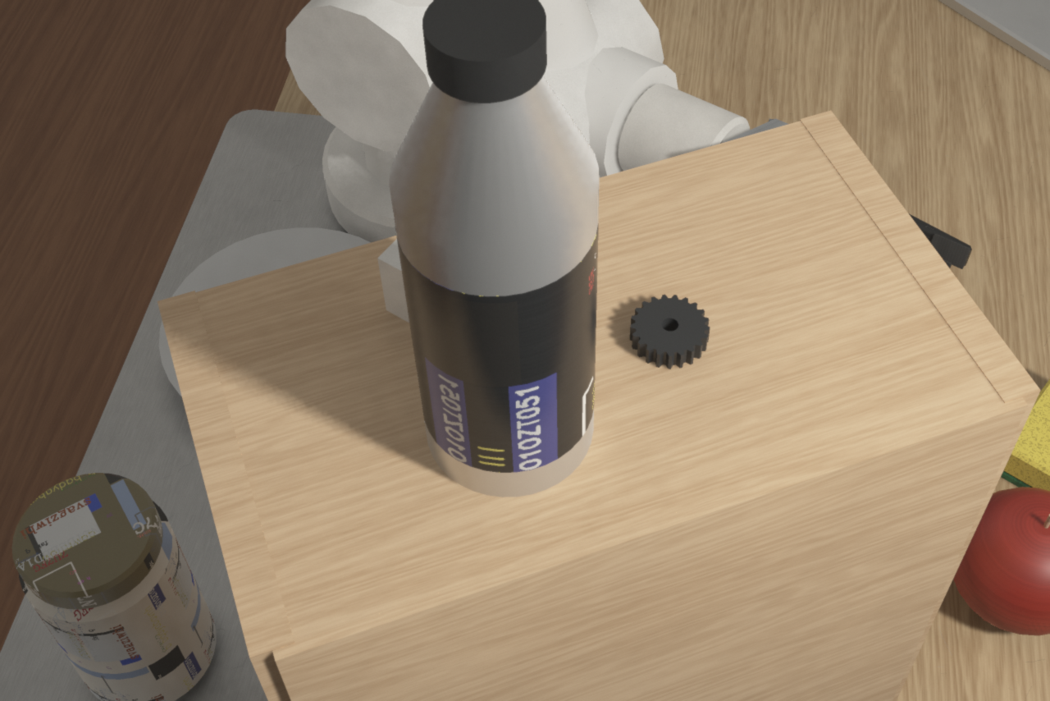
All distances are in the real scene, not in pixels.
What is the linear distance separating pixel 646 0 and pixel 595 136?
280 mm

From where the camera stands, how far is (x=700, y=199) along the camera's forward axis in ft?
1.723

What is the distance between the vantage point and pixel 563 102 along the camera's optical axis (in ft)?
2.663

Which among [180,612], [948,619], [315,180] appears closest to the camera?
[180,612]

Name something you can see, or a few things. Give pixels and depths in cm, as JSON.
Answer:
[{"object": "gear", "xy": [669, 332], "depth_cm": 47.6}]

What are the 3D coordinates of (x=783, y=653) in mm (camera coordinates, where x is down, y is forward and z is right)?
(125, 558, 107)

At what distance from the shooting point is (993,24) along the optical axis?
1015 mm

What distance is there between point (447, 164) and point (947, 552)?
0.299 metres

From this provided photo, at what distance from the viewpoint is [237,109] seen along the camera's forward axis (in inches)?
89.31

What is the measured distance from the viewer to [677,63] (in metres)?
1.013

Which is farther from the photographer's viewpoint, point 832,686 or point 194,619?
point 194,619

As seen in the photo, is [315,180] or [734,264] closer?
[734,264]

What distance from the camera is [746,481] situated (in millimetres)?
446

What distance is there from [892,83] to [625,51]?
0.254 m

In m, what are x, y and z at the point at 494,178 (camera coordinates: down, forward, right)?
(-0.043, 0.341, -0.008)

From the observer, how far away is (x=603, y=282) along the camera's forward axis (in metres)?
0.501

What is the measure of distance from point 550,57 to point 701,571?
42.7 centimetres

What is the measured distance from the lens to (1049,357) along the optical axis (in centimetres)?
83.6
